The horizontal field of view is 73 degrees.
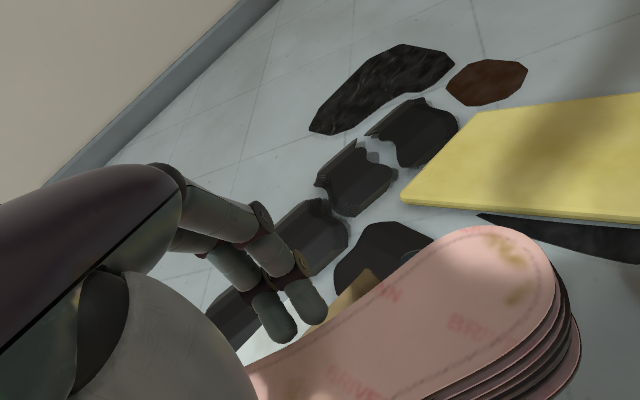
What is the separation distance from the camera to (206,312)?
86.6 cm

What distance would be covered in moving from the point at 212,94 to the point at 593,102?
122.2 centimetres

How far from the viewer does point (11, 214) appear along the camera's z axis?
0.249ft

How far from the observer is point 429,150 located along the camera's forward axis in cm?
82.7

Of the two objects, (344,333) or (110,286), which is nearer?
(110,286)

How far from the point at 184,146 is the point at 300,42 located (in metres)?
0.520

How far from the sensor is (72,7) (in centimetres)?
144.2

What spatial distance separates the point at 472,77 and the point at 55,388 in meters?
0.965

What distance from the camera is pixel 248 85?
4.762ft

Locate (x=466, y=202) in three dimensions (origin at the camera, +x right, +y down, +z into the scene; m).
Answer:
(0.244, 0.004, 0.716)

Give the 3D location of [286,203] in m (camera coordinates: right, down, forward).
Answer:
(-0.077, 0.008, 0.993)

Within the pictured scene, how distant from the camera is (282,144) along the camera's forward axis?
1.141 meters

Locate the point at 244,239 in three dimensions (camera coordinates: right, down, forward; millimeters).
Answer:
(-30, 16, 170)

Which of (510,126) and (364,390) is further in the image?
(510,126)

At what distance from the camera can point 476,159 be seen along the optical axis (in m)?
0.753

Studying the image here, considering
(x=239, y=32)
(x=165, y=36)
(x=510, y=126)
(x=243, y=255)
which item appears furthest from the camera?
(x=239, y=32)

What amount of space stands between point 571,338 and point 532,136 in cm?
62.8

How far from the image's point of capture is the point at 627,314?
53.2 cm

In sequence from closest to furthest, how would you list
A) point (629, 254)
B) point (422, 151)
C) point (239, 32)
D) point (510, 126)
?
point (629, 254)
point (510, 126)
point (422, 151)
point (239, 32)

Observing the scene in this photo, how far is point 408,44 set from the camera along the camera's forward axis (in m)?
1.105

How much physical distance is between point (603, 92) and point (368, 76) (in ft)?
1.760

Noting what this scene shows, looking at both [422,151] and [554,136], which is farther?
[422,151]

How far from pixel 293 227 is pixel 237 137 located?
53.1 cm
